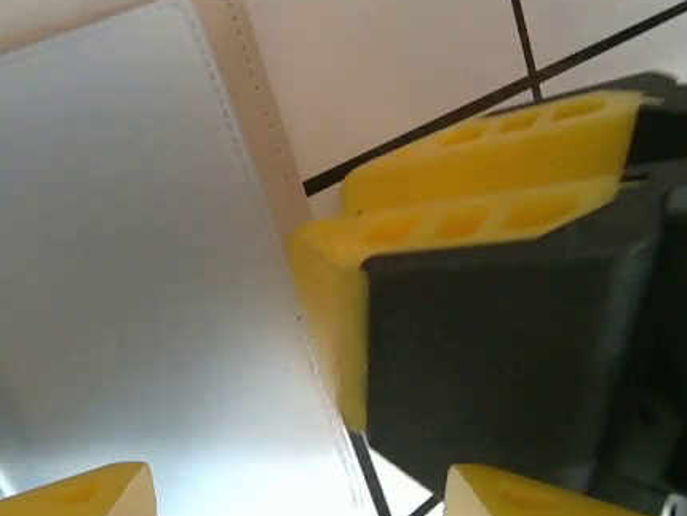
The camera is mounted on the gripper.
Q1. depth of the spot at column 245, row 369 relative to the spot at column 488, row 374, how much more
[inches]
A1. roughly 1.9 in

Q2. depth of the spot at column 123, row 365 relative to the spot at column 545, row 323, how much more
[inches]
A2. roughly 1.6 in

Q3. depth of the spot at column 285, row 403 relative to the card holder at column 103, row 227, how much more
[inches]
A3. roughly 1.1 in

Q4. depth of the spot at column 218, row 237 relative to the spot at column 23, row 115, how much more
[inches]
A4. roughly 1.0 in

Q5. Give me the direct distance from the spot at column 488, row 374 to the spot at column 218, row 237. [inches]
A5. roughly 2.6 in

